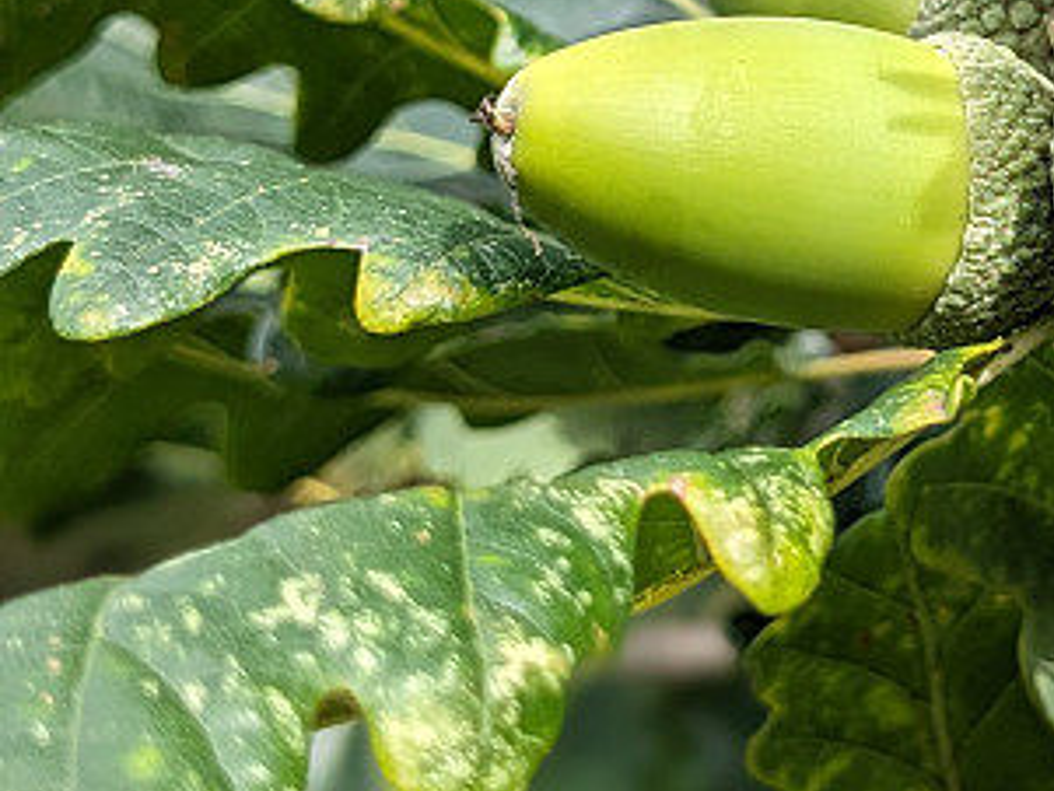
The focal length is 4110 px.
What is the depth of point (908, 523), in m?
0.25
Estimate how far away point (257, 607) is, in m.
0.20
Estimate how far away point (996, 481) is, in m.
0.25
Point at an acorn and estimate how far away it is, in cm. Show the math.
Location: (800, 173)
Edges: (491, 124), (1052, 215)
Apparent span = sqrt((1052 - 491)^2 + (215 - 124)^2) = 568 px
Real span: about 3.0 cm
Distance from the camera = focal length * real span / apparent span = 4110 * 3.0 / 568 = 21.7 cm
